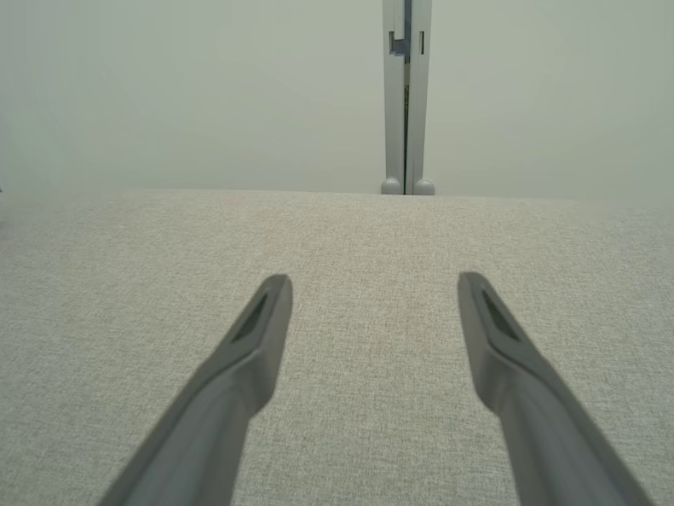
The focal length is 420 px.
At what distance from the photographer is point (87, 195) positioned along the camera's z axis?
1.788ft

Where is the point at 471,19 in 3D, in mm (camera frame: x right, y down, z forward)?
(221, -382, 667)

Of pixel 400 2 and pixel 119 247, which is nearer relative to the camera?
pixel 119 247

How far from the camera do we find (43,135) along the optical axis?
945 millimetres

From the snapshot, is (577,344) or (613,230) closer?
(577,344)

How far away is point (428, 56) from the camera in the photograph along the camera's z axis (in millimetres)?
712

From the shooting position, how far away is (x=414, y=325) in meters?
0.292

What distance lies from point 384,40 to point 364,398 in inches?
25.73

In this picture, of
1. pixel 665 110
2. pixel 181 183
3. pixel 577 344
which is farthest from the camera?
pixel 181 183

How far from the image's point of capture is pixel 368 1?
686 mm

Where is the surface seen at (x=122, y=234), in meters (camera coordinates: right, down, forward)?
(-0.216, -0.019, 0.432)

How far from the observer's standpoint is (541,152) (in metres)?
0.759

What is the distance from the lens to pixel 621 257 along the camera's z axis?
350 mm

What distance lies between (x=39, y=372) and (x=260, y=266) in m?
0.169

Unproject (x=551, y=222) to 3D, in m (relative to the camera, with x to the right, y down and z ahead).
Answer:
(0.217, -0.031, 0.411)

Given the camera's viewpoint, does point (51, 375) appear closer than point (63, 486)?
No

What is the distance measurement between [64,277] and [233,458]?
37.3 cm

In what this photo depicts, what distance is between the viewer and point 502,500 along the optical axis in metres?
0.197

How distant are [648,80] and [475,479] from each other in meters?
0.752

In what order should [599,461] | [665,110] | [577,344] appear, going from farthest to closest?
1. [665,110]
2. [577,344]
3. [599,461]

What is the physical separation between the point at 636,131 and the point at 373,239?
2.028ft

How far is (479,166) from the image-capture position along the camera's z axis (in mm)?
798

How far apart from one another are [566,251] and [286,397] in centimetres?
27.3
